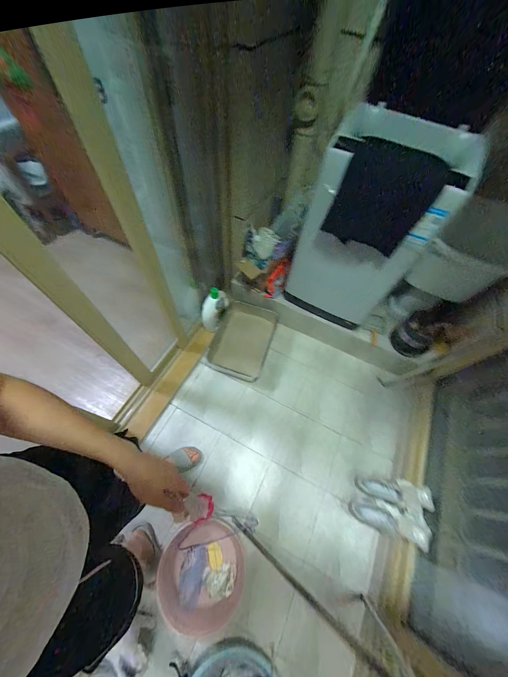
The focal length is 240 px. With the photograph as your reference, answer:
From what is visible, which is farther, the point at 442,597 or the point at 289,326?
the point at 289,326

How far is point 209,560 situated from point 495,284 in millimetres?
1763

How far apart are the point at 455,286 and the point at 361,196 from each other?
721mm

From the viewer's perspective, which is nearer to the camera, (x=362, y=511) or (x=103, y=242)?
(x=362, y=511)

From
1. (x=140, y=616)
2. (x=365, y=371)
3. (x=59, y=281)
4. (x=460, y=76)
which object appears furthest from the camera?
(x=365, y=371)

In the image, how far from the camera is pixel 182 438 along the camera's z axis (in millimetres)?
1300

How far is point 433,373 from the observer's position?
1.299m

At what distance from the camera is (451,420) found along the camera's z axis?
3.818ft

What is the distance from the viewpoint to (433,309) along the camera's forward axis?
126.3 centimetres

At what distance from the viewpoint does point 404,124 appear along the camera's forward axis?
37.99 inches

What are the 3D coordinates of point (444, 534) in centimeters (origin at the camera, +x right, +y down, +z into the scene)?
(75.2, 77.3, 93.7)

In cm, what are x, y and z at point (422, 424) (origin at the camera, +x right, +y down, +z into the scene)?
(88.7, 45.4, 124.9)

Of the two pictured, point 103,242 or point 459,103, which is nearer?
point 459,103

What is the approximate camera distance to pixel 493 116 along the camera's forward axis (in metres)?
0.845

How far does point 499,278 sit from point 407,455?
0.934 meters

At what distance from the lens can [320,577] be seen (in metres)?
1.056

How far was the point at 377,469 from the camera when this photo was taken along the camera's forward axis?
4.004 feet

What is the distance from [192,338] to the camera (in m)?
1.647

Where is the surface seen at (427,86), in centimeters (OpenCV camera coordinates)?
(63.3, -92.1, 86.7)

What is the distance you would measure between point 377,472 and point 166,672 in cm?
115.1

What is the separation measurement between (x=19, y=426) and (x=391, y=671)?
1.457m

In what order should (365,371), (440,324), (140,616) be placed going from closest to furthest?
(140,616)
(440,324)
(365,371)

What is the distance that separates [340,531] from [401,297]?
1.216 metres
